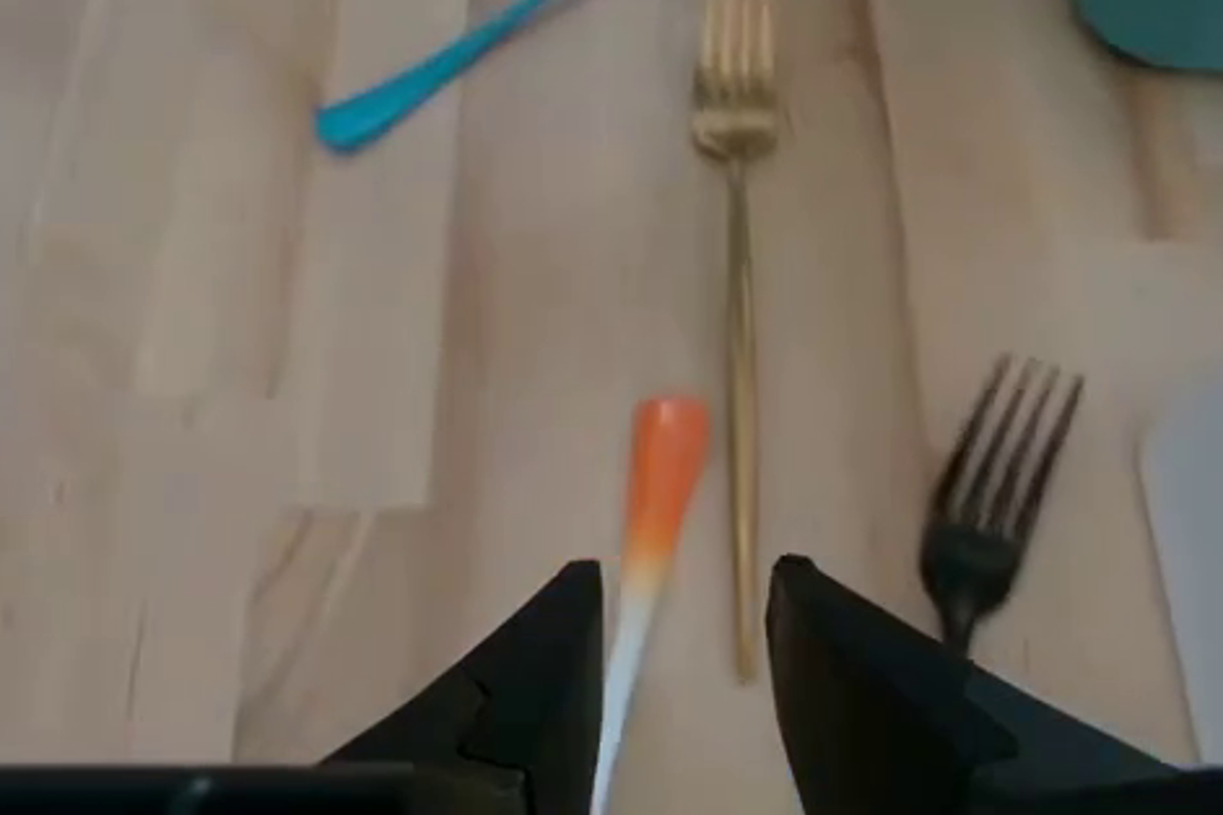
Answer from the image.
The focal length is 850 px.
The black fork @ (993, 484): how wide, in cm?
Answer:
2.7 centimeters
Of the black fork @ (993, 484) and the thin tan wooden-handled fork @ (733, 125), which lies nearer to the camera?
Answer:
The black fork
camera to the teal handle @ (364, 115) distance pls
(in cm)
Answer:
27.4 centimeters
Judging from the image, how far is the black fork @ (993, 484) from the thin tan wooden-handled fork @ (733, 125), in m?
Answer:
0.136 meters
